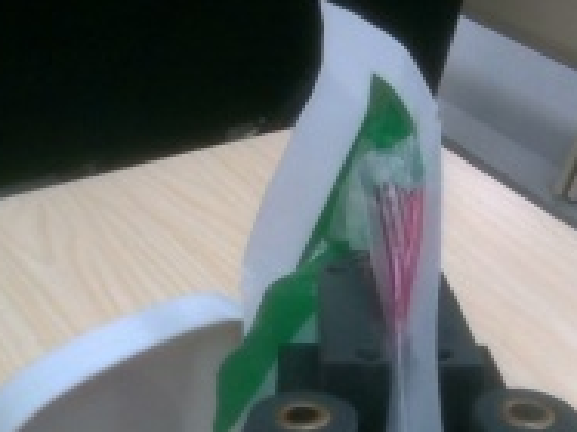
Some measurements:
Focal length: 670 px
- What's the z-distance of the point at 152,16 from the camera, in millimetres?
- ~696 mm
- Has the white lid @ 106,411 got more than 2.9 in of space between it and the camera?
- yes
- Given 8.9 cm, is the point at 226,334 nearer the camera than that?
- no
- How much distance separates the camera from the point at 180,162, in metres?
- ~0.541 m
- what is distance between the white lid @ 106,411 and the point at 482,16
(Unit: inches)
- ~75.1 in
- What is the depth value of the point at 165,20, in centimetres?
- ~70.9 cm
